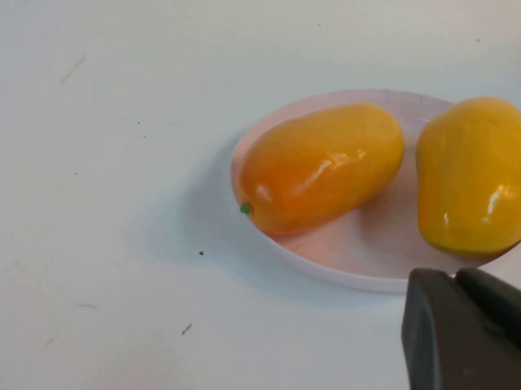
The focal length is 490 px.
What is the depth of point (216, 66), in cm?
46.6
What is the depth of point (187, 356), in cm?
24.5
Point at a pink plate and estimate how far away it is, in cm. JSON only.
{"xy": [368, 249], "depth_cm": 28.3}
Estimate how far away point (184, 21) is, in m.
0.547
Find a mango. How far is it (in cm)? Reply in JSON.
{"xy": [315, 166], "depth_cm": 26.0}
